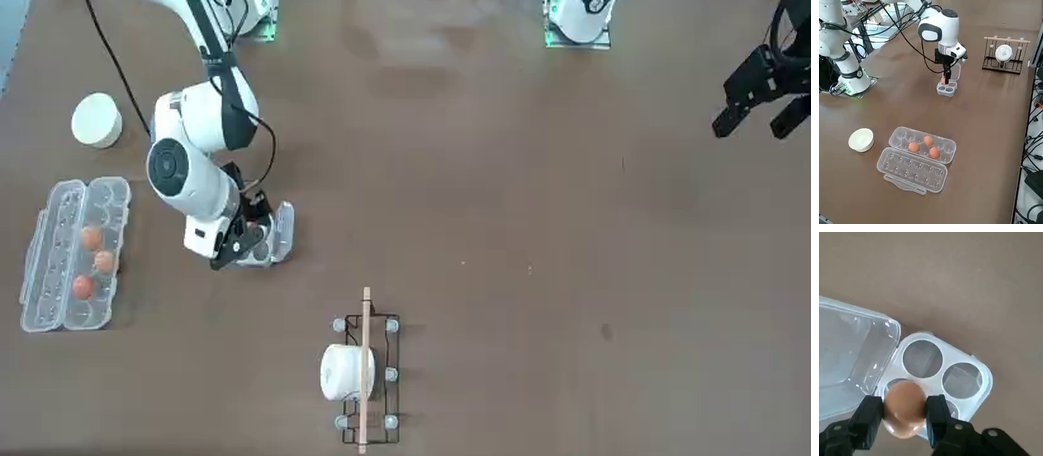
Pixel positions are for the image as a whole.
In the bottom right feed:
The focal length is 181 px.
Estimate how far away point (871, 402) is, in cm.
12.5
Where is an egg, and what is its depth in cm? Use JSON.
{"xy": [903, 412], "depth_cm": 12.9}
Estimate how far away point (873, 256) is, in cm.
19.5
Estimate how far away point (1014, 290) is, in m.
0.191
